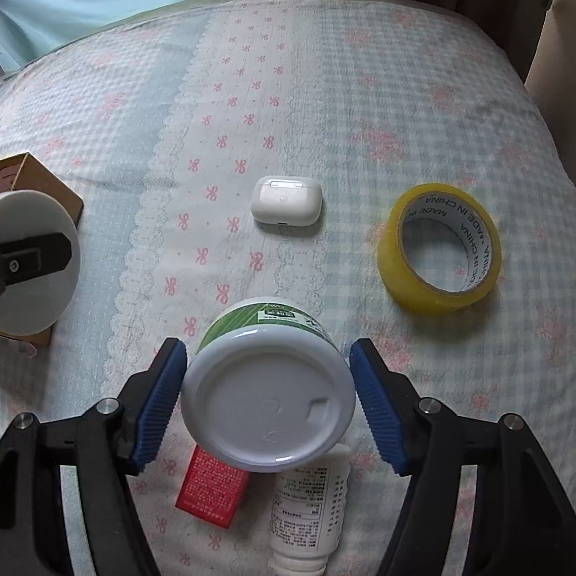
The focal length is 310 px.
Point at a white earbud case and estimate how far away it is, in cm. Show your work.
Pixel: (287, 199)
Edge pixels: (251, 199), (322, 203)
Size in the image = √((322 − 251)² + (203 − 199)²) = 71 px
Real size ≈ 5.8 cm
Distance = focal length × real size ÷ size in the image = 310 × 5.8 ÷ 71 = 25.3 cm
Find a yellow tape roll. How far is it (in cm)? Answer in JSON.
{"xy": [440, 249], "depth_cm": 22.4}
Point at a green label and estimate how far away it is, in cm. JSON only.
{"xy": [268, 397], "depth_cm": 9.1}
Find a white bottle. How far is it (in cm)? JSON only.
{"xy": [309, 511], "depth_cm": 14.1}
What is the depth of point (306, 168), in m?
0.267
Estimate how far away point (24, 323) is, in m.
0.112
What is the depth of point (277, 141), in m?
0.281
